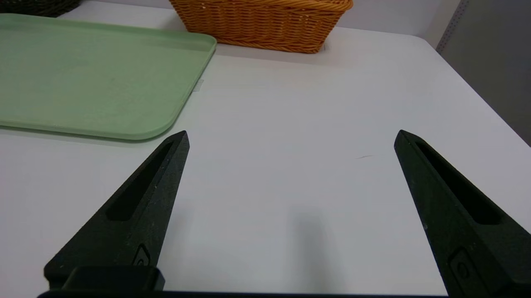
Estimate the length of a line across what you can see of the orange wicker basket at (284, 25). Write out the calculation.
Actual span ≈ 23.7 cm
Edge pixels: (186, 26), (333, 26)
Span in the image = 333 - 186 = 147 px
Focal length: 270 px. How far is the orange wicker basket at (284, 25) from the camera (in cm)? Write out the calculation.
Distance from the camera = focal length · actual span / span in the image = 270 · 23.7 / 147 = 43.5 cm
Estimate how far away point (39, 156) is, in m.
0.238
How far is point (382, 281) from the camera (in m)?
0.180
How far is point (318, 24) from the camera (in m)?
0.405
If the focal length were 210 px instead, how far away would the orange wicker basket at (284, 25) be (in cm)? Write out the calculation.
Distance from the camera = focal length · actual span / span in the image = 210 · 23.7 / 147 = 33.9 cm
